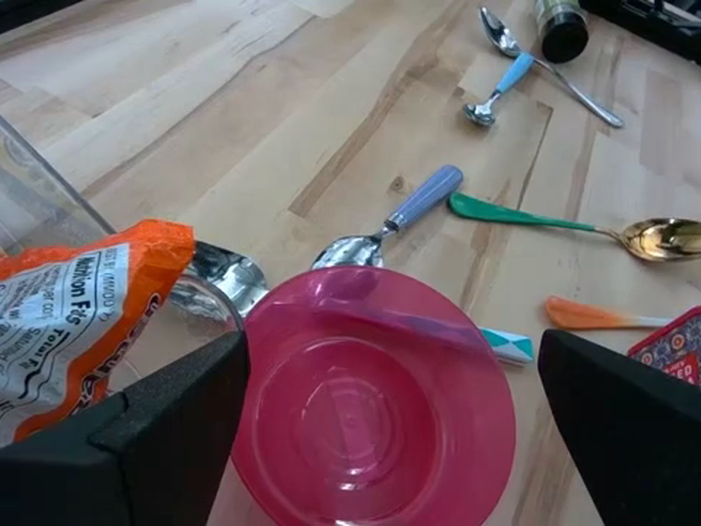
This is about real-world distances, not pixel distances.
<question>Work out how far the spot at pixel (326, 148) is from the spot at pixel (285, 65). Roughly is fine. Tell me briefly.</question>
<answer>Straight line: 4 in.</answer>
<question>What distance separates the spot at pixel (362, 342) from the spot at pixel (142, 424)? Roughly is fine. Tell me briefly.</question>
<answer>The distance is about 7 in.</answer>
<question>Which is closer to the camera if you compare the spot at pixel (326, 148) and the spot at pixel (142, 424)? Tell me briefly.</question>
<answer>The spot at pixel (142, 424), I think.</answer>
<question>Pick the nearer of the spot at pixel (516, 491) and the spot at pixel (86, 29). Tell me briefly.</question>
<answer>The spot at pixel (516, 491) is the nearer one.</answer>
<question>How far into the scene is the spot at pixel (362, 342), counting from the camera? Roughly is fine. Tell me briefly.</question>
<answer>Around 9 in.</answer>
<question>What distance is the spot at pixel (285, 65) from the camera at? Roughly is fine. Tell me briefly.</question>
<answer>Roughly 15 in.</answer>
